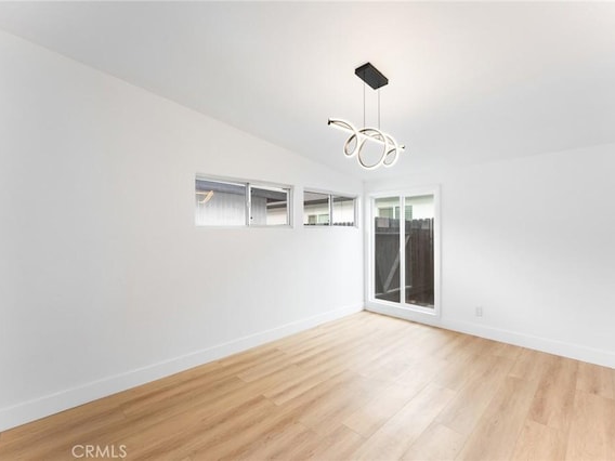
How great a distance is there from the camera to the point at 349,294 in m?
4.79

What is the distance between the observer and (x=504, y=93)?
2259 millimetres

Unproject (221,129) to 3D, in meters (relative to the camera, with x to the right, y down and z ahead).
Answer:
(-0.97, -1.15, 3.26)

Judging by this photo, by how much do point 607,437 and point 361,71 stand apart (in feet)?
10.2

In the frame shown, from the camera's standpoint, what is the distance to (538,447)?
71.1 inches

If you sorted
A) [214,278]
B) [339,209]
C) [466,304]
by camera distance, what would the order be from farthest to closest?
[339,209] → [466,304] → [214,278]

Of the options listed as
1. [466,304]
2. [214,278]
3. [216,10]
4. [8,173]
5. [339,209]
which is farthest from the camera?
[339,209]

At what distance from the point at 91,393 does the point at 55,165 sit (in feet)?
6.26

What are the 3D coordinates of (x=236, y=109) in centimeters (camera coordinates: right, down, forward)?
(-73, -125, 297)

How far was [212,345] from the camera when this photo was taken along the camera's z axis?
10.5 ft

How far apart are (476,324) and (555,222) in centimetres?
158

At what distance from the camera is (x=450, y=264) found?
13.2 ft

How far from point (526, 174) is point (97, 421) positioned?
4852 mm

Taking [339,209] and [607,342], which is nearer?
[607,342]

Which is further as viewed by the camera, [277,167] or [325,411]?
[277,167]

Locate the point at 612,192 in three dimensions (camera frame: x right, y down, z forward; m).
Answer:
(3.14, -0.39, 2.81)

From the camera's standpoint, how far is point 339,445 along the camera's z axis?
188 centimetres

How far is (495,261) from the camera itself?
11.8 ft

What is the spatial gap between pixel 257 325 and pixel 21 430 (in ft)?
6.74

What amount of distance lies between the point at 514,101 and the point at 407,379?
8.70ft

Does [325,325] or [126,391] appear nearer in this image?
[126,391]

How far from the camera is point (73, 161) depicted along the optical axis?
2.42 m

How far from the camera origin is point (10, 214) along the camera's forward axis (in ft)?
7.17
